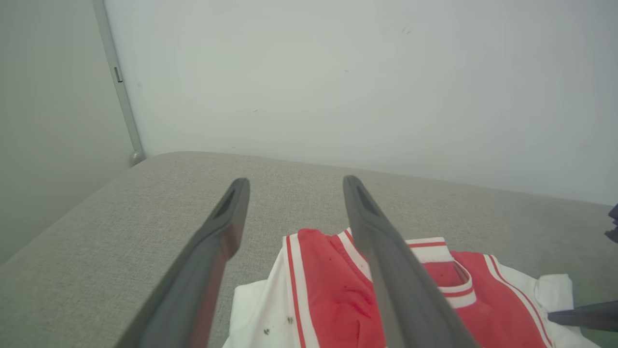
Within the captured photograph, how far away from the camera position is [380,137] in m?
0.590

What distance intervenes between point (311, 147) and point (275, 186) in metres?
0.261

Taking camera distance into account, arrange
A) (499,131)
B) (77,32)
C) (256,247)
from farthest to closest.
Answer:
1. (499,131)
2. (77,32)
3. (256,247)

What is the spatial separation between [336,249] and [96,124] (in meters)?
0.613

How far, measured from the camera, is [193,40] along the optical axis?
524mm

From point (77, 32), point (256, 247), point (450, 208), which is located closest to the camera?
point (256, 247)

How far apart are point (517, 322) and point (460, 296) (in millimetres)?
68

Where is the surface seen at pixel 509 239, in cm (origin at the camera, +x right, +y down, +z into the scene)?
(27.8, 9.9, 31.7)

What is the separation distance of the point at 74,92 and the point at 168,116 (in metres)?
0.194

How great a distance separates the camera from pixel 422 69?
51.0 cm

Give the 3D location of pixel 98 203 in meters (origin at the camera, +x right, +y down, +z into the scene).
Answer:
(-0.294, 0.051, 0.326)

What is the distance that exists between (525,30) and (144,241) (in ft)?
2.466

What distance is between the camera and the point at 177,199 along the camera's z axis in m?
0.337

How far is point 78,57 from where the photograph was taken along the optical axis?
0.455 m

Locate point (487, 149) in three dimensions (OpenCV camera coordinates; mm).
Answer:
(448, -45, 579)

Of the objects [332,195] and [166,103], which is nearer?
[332,195]

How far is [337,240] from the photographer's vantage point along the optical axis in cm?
23.7

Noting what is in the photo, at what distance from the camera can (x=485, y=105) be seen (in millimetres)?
532

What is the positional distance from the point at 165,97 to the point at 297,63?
1.150 ft

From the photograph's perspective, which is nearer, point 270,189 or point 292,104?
point 270,189

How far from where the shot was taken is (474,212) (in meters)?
0.365

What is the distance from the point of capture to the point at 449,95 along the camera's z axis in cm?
52.9

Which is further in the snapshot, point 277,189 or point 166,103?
point 166,103
